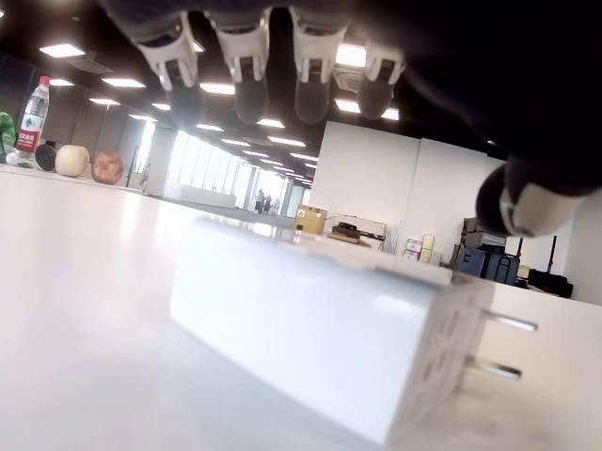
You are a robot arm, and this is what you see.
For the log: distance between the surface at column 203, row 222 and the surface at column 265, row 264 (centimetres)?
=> 2.2 cm
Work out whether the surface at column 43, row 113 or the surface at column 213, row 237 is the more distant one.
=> The surface at column 43, row 113, by depth.
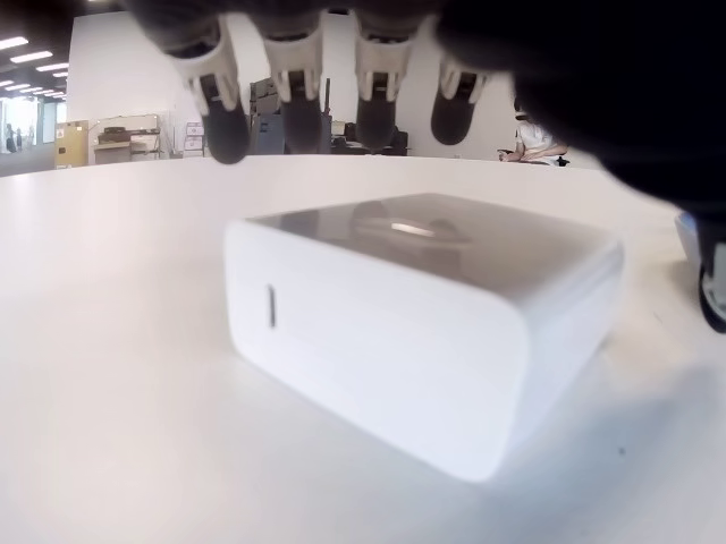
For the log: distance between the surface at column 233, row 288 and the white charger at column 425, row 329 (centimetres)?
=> 4.2 cm
